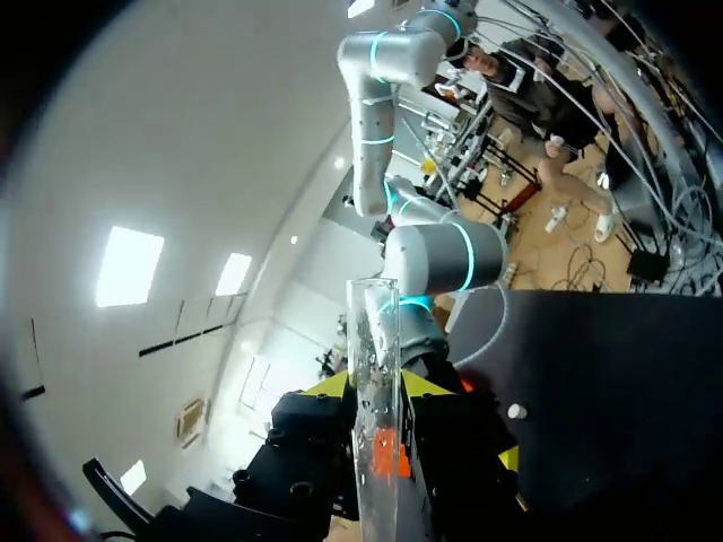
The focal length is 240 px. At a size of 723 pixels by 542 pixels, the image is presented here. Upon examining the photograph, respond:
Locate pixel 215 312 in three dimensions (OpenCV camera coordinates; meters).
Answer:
(-2.155, 0.399, 2.746)

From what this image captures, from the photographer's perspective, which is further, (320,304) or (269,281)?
(320,304)

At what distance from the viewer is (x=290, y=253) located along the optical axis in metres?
4.565

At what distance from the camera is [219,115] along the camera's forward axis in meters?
1.256

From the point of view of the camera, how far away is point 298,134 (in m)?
2.604

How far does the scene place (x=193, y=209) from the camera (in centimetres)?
160.3

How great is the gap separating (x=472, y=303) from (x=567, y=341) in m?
0.385

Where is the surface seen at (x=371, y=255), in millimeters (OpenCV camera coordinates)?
(-50, -602, 5309)

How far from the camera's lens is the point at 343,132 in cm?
370.8

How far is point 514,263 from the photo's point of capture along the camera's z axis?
68.78 inches

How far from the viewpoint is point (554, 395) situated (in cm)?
24.5

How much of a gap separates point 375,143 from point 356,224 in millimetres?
4960

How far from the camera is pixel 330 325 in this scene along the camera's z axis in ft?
16.962

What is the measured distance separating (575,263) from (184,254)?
10.058ft

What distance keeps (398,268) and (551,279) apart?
1463 mm

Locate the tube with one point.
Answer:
(372, 340)

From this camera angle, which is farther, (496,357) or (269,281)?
(269,281)

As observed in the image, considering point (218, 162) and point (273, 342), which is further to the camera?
point (273, 342)
